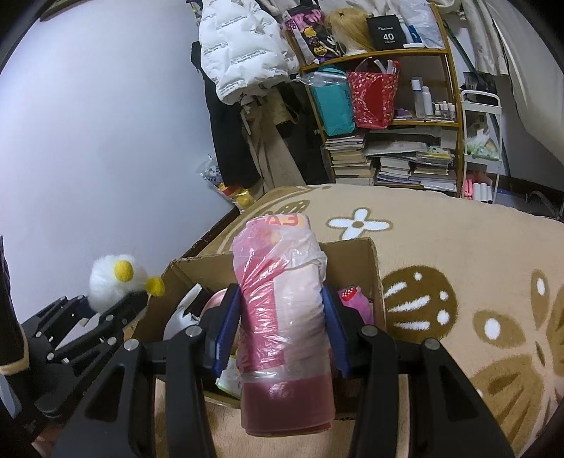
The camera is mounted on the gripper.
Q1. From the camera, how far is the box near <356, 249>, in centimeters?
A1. 18.6 centimeters

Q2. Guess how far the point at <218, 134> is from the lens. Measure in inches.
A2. 37.5 inches

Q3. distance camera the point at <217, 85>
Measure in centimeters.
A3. 64.0 centimeters

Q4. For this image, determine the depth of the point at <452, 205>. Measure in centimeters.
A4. 31.2 centimeters

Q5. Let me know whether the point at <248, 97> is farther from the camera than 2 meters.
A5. no

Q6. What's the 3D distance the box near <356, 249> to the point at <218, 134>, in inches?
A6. 39.0 inches

